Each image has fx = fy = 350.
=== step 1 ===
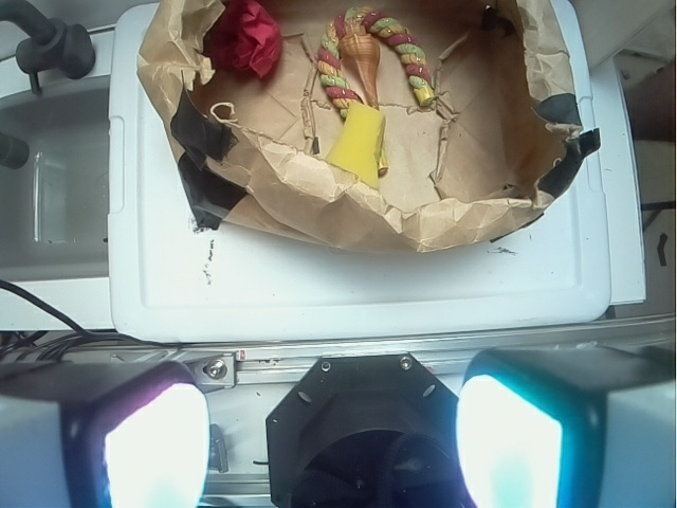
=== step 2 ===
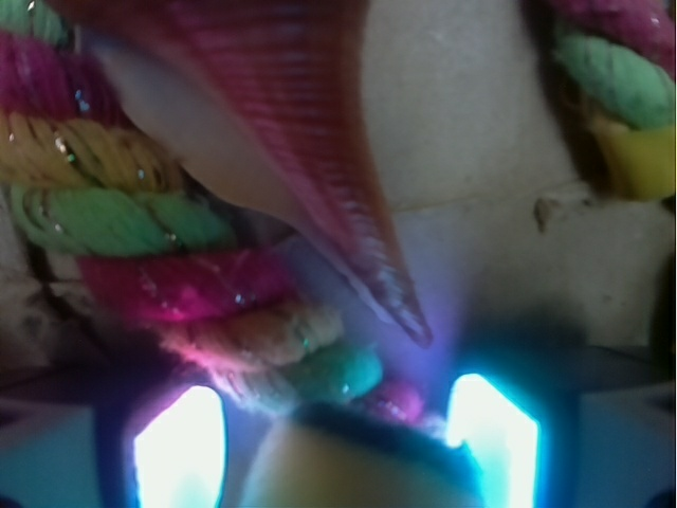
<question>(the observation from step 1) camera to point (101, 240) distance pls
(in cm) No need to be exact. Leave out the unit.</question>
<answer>29</answer>
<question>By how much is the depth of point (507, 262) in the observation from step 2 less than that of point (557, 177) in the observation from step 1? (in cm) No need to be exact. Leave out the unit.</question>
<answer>13</answer>
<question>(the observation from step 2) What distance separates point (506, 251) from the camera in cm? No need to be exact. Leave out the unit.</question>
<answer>6</answer>
